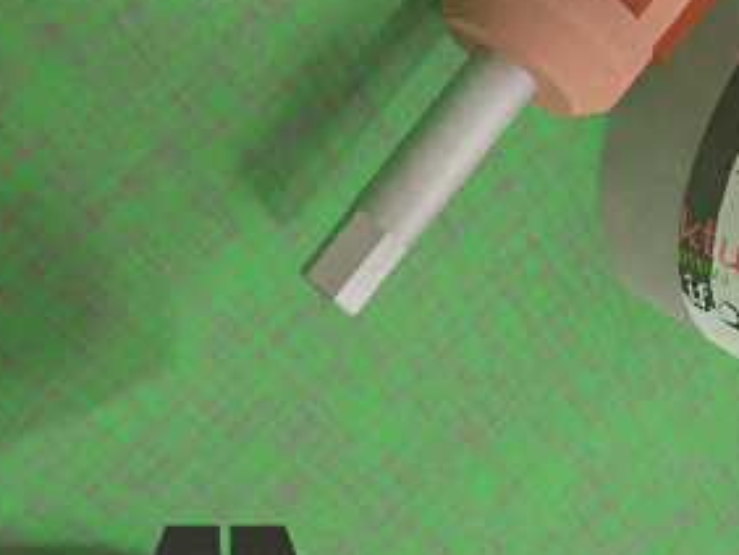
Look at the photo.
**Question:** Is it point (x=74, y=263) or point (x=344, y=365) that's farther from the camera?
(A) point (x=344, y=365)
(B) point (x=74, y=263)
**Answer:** (A) point (x=344, y=365)

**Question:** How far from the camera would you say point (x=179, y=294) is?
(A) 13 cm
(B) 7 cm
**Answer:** (A) 13 cm

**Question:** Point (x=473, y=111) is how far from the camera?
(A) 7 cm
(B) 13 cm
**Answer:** (B) 13 cm

